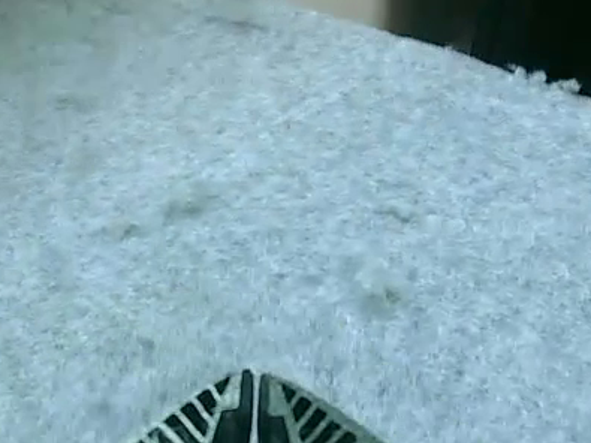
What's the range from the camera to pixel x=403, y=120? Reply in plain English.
I'd estimate 13.6 inches.
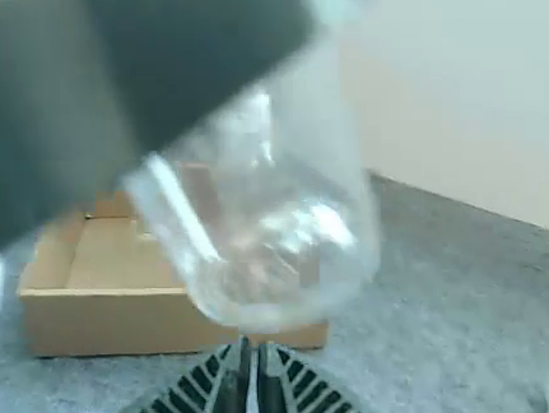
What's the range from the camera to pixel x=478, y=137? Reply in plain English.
I'd estimate 17.3 inches.
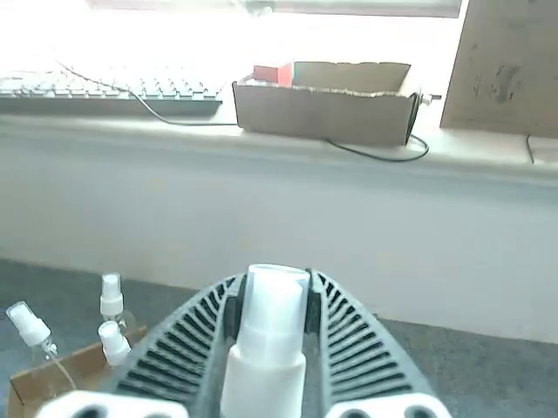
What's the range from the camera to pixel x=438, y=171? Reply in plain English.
I'd estimate 16.0 inches.
